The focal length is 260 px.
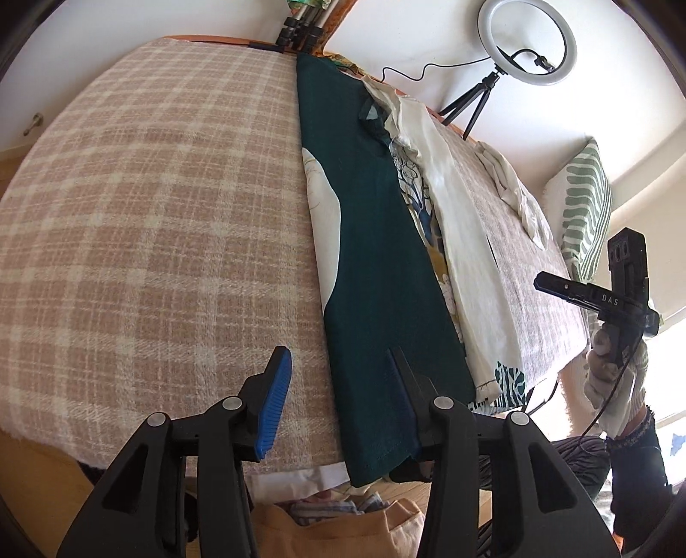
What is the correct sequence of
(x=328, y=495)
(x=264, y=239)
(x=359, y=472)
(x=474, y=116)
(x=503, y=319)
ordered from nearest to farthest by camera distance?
(x=359, y=472) < (x=264, y=239) < (x=503, y=319) < (x=328, y=495) < (x=474, y=116)

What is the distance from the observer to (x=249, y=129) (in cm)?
20.7

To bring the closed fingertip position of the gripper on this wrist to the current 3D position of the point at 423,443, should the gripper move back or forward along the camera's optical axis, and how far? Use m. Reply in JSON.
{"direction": "back", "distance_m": 0.067}

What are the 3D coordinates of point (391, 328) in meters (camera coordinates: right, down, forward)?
(0.036, 0.030, 0.175)

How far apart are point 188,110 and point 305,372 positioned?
26.2cm

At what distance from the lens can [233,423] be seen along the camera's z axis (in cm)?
6.8

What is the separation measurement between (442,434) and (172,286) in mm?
149

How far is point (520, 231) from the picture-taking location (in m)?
0.43

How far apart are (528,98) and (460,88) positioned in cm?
24.1

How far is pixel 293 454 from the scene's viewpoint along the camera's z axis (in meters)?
0.12

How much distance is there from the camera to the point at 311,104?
259 millimetres

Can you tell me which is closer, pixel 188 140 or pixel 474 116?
pixel 188 140

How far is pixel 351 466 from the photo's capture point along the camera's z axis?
126 mm

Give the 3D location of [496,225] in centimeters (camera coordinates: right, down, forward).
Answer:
(25.8, -9.7, 36.6)

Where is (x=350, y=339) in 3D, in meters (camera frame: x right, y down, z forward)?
(0.008, 0.033, 0.157)

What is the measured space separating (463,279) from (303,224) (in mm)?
166

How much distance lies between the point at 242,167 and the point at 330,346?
152 mm

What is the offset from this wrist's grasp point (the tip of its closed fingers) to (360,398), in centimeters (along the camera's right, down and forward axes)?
(1.3, 3.1, 1.2)

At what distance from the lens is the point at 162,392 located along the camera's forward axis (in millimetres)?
106

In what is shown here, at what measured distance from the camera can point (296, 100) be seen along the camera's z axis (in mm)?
264

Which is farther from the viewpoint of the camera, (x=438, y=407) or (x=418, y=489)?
(x=418, y=489)

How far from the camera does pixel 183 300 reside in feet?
0.43

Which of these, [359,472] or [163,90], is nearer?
[359,472]

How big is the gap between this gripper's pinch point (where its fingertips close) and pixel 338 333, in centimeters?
2.6

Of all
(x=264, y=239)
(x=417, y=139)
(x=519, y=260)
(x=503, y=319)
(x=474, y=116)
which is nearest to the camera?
(x=264, y=239)

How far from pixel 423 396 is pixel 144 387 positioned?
0.13 meters

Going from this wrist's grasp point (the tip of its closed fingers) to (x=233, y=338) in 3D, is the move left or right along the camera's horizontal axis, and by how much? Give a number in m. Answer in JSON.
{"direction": "left", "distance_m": 0.058}
